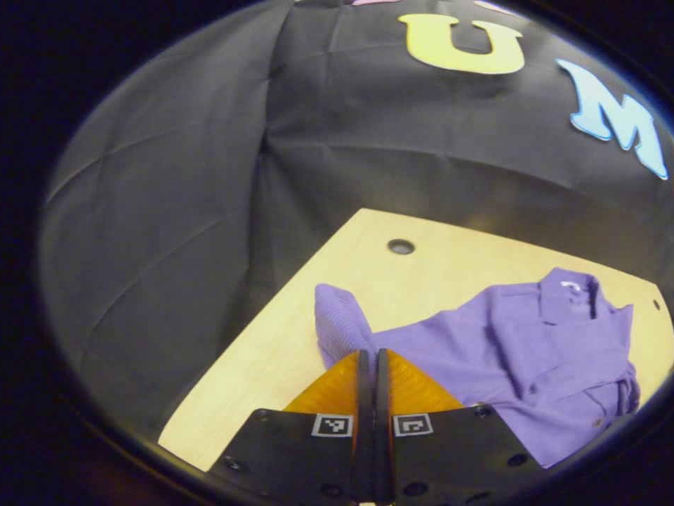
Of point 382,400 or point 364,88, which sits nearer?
point 382,400

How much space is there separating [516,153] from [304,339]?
62.1cm

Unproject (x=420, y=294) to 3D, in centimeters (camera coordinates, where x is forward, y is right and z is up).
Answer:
(32.0, 12.7, -7.2)

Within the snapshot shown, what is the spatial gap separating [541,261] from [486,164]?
0.30 m

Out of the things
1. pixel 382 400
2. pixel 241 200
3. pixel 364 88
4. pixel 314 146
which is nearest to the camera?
pixel 382 400

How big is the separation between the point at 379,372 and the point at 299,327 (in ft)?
0.66

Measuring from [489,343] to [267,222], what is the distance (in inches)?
37.02

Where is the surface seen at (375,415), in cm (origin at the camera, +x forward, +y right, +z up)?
(6.8, 1.2, -7.6)

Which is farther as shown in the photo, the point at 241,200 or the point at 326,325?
the point at 241,200

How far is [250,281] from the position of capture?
3.100 feet

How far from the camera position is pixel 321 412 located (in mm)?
71

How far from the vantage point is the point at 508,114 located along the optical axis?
32.0 centimetres

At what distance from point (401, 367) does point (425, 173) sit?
55.5 centimetres

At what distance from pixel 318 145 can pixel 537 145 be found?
642 mm

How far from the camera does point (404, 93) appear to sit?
1.450ft

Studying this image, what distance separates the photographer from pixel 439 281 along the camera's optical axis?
1.124 feet

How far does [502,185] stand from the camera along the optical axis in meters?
0.42

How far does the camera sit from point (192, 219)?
2.110 feet

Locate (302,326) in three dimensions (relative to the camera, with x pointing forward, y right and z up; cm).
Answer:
(28.6, -5.0, -11.1)

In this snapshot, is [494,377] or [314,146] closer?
[494,377]

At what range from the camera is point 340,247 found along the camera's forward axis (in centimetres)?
45.7

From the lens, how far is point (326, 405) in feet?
0.25

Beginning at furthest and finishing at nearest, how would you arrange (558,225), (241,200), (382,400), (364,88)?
1. (241,200)
2. (364,88)
3. (558,225)
4. (382,400)
